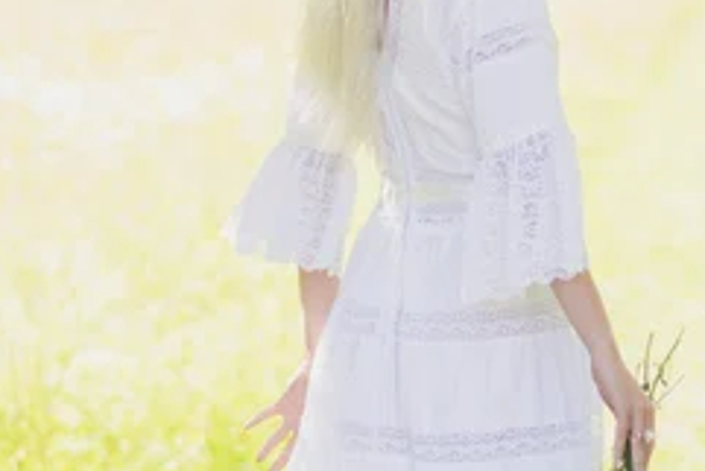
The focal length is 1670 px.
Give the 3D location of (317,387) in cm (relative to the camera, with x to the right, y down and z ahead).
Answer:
(-8, 33, 362)

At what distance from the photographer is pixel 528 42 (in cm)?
314

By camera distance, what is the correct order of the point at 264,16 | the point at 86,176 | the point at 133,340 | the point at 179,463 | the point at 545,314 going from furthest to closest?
the point at 264,16 → the point at 86,176 → the point at 133,340 → the point at 179,463 → the point at 545,314

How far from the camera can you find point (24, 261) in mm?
9051

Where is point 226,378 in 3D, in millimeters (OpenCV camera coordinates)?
(-548, 624, 7262)

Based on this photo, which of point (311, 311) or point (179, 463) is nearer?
point (311, 311)

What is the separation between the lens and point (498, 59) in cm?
315

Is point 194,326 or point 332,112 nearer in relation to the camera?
point 332,112

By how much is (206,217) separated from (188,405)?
4.04 metres

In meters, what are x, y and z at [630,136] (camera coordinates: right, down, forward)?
(2.40, -0.86, 14.42)

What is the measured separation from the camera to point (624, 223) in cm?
1111

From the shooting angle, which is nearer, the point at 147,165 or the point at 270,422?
the point at 270,422

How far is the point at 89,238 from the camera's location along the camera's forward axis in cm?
1003

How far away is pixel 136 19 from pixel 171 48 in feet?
9.86

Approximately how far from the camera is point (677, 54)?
1919cm

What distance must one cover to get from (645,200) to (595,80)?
552 cm

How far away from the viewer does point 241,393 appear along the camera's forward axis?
7115 millimetres

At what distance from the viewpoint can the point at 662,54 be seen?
19.1 meters

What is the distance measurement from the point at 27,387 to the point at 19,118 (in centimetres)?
901

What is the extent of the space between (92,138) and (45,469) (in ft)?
27.8

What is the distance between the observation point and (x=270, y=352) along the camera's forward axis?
25.1ft

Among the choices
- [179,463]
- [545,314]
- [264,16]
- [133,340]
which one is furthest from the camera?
[264,16]

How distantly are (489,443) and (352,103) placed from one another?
77cm
